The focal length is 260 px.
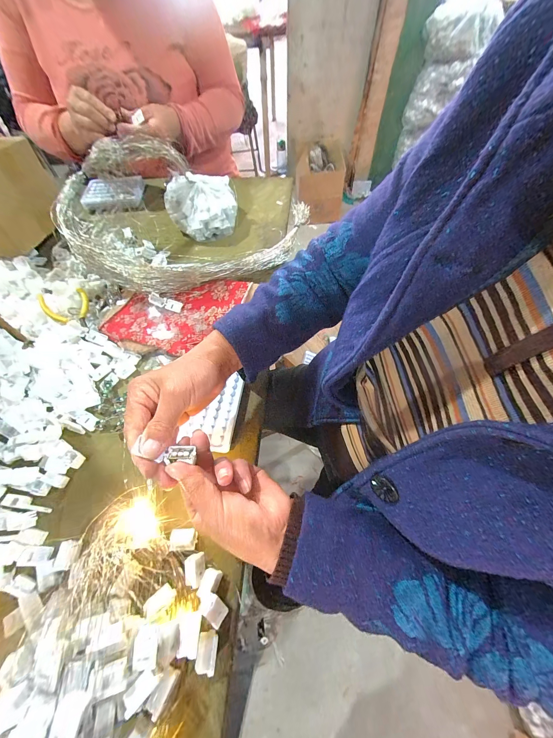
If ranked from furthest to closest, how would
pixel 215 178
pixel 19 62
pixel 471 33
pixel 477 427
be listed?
pixel 471 33, pixel 19 62, pixel 215 178, pixel 477 427

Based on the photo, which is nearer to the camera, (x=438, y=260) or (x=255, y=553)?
(x=438, y=260)

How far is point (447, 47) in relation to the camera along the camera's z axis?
3.859 feet

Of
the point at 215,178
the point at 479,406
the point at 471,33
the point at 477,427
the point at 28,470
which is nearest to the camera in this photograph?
the point at 477,427

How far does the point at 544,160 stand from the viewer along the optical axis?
12.2cm

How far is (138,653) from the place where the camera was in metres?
0.203

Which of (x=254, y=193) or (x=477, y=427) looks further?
(x=254, y=193)

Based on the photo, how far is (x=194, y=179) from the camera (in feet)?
1.685

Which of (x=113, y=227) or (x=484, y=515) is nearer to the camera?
(x=484, y=515)

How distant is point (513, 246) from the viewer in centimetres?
14.2

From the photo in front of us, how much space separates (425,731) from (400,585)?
3.089ft

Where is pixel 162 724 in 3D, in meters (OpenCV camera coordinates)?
(-0.095, 0.295, 0.216)

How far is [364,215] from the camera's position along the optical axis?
0.866ft

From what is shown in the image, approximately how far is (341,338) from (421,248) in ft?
0.415

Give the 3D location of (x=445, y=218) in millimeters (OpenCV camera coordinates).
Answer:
(98, -87, 151)

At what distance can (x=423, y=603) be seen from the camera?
200 mm

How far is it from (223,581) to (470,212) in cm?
36.4

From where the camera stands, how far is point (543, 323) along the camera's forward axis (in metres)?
0.156

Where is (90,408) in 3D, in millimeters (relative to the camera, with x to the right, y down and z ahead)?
(-262, 56, 366)

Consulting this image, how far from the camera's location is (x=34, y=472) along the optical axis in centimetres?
32.0

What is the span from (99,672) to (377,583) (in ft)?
0.728

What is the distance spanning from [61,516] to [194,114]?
0.887m

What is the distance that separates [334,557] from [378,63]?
200.0 centimetres
